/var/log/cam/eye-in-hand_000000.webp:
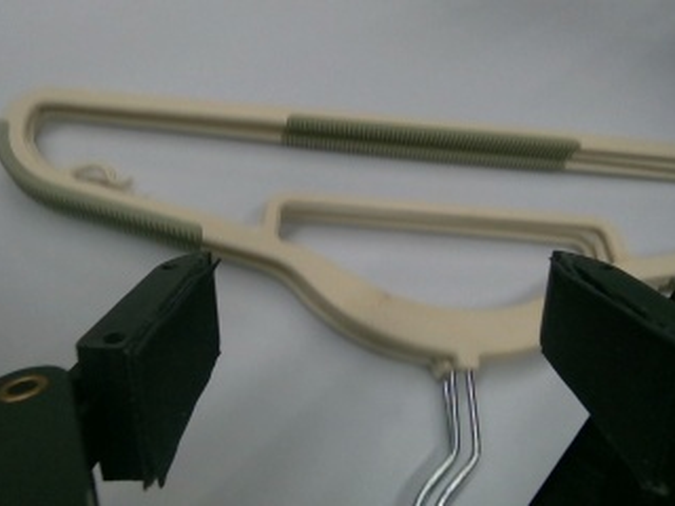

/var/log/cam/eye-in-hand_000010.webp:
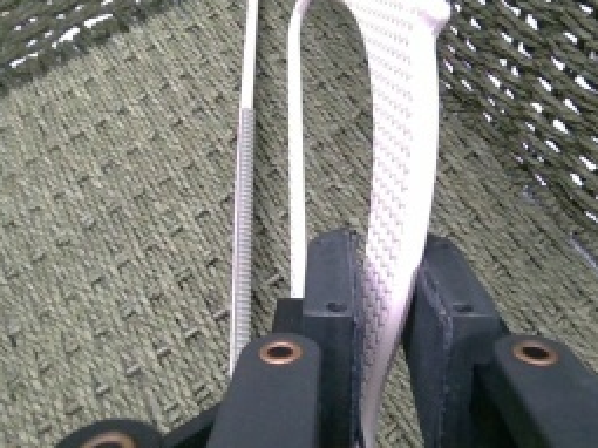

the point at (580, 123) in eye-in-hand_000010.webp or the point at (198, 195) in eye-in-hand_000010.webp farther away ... The point at (198, 195) in eye-in-hand_000010.webp.
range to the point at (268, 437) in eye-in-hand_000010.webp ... 6 cm.
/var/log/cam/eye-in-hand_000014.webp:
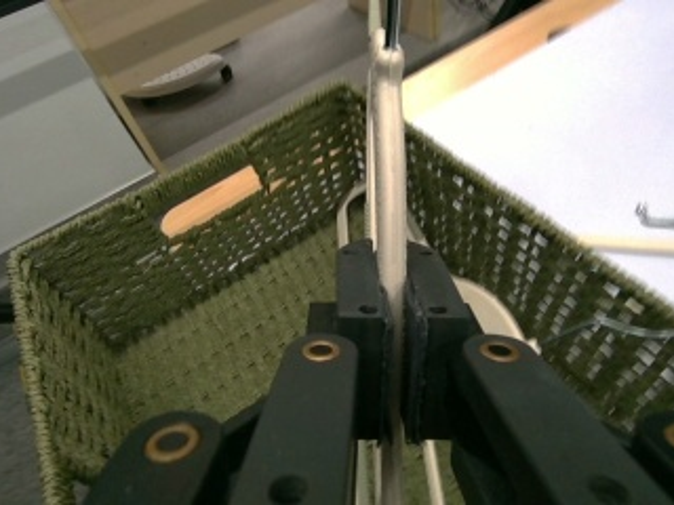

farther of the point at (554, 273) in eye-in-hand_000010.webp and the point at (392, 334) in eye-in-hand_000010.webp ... The point at (554, 273) in eye-in-hand_000010.webp.
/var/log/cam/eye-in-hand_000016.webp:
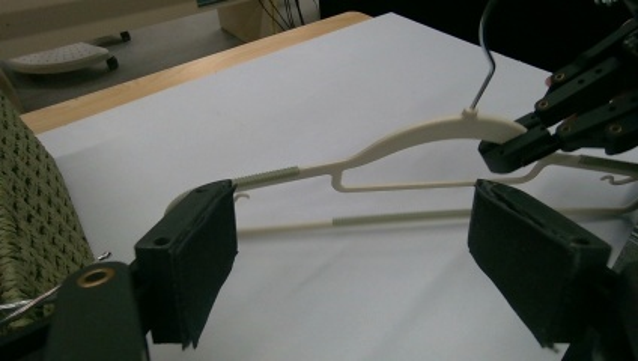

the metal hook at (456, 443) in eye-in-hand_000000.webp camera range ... 16 cm.
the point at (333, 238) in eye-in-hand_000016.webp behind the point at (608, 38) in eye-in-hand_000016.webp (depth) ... 8 cm.
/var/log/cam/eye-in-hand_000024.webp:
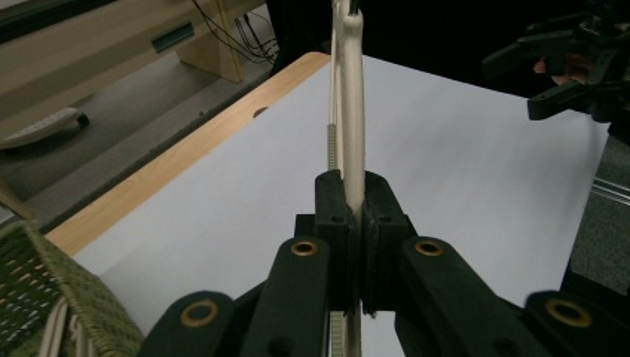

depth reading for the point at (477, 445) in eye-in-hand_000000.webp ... 16 cm.
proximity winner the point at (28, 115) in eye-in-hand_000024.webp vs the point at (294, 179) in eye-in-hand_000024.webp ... The point at (294, 179) in eye-in-hand_000024.webp.
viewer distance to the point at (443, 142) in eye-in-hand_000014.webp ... 46 cm.
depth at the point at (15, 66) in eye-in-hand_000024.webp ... 108 cm.
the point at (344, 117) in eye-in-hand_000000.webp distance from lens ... 25 cm.
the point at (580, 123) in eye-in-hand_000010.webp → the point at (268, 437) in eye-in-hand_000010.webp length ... 16 cm.
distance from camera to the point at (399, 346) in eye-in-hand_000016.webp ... 22 cm.
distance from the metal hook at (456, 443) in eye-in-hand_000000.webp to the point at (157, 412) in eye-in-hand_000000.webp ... 12 cm.
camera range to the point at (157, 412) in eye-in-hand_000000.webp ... 7 cm.
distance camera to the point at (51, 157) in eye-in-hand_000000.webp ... 22 cm.
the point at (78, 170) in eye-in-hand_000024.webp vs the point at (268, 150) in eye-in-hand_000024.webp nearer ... The point at (268, 150) in eye-in-hand_000024.webp.
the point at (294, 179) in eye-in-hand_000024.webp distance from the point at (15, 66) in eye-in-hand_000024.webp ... 121 cm.
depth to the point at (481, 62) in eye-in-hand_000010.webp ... 19 cm.
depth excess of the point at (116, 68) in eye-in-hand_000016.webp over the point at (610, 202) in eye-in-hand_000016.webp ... 136 cm.
